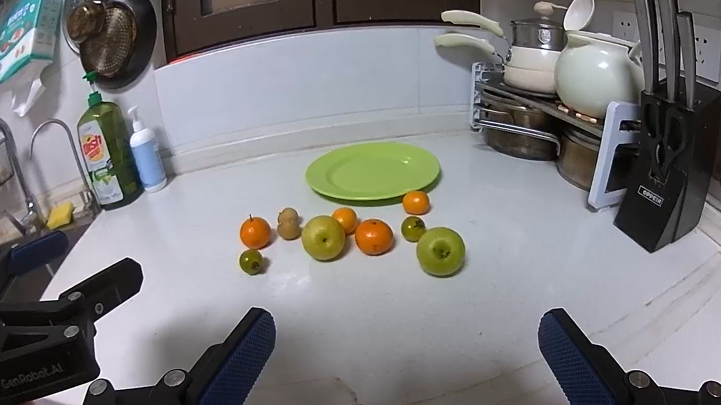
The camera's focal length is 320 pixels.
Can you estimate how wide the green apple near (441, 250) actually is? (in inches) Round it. 2 inches
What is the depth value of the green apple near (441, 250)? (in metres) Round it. 0.31 metres
